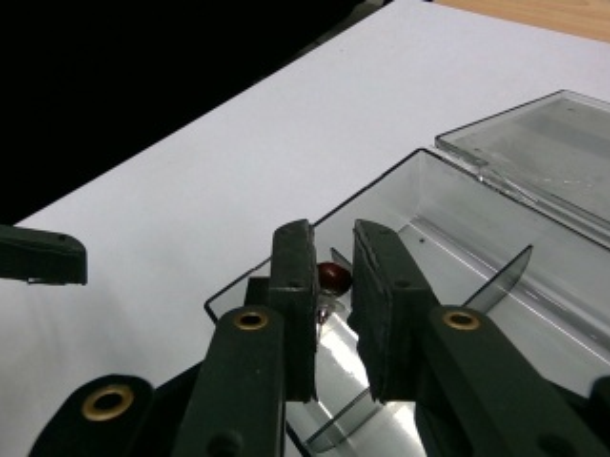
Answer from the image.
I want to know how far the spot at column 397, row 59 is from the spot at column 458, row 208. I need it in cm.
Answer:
Just about 18.3 cm.
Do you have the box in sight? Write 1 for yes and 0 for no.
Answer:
1
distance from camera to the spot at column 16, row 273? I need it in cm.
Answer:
Approximately 17.4 cm.
